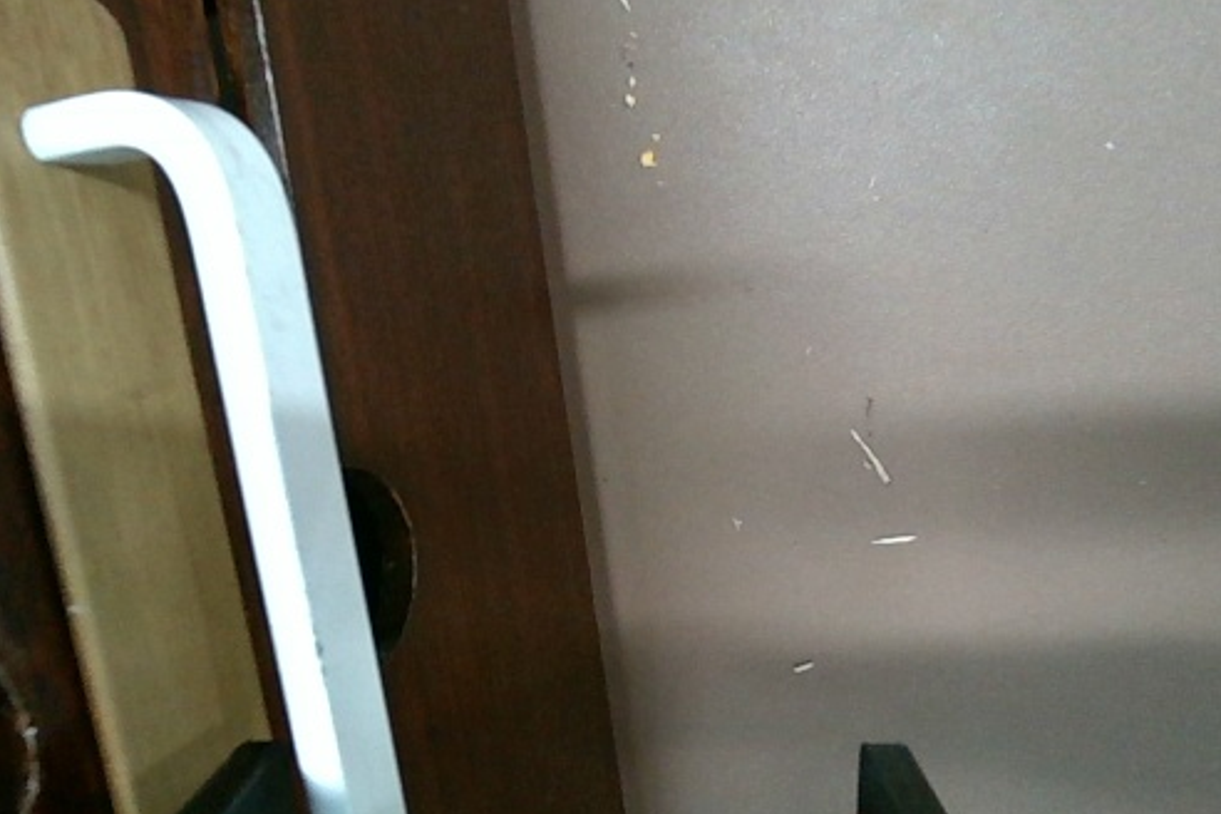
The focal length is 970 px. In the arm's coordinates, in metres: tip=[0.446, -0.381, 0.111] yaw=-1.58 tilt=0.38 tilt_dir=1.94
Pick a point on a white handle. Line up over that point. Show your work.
White handle: at (219, 169)
Where the gripper would land: (747, 532)
Error right in the image ~ -0.031 m
Error up in the image ~ 0.100 m
Image right, in the arm's axes = (cos(yaw), sin(yaw)) = (cos(-1.58), sin(-1.58)) = (-0.009, -1.000)
Image up, in the arm's axes = (-sin(yaw), cos(yaw)) = (1.000, -0.009)
Move = error right * image right + error up * image up = -0.031 * (-0.009, -1.000) + 0.100 * (1.000, -0.009) = (0.100, 0.030) m
New position = tip + move = (0.446, -0.381) + (0.100, 0.030) = (0.546, -0.351) m
Length of the move = sqrt(0.100**2 + 0.030**2) = 0.104 m
Lined up already (within 0.02 m)? 0.104 >= 0.02, so no
